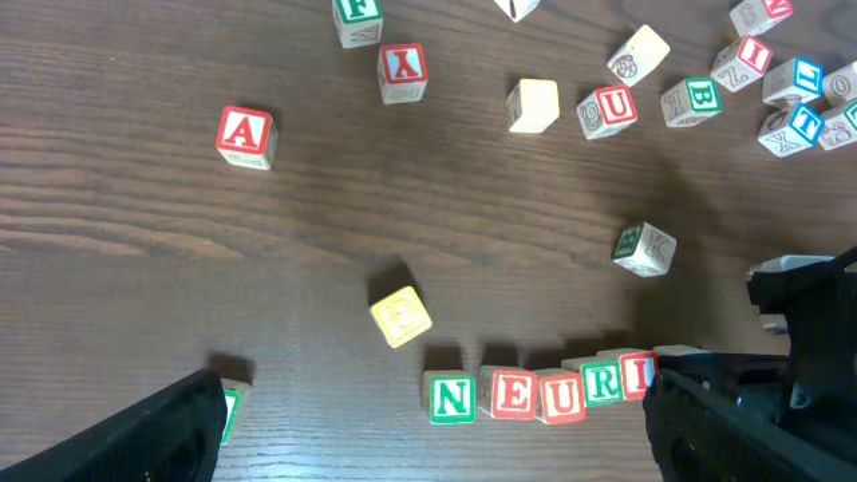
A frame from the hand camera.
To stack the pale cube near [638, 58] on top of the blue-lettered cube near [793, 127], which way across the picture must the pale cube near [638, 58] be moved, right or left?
right

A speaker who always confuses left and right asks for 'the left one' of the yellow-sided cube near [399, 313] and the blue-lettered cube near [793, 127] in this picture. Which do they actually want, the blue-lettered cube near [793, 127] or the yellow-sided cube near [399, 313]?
the blue-lettered cube

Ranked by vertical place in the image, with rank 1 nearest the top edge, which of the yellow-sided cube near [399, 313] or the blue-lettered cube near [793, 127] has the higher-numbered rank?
the yellow-sided cube

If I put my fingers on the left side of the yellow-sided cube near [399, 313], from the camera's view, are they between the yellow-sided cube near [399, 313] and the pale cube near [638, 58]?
no

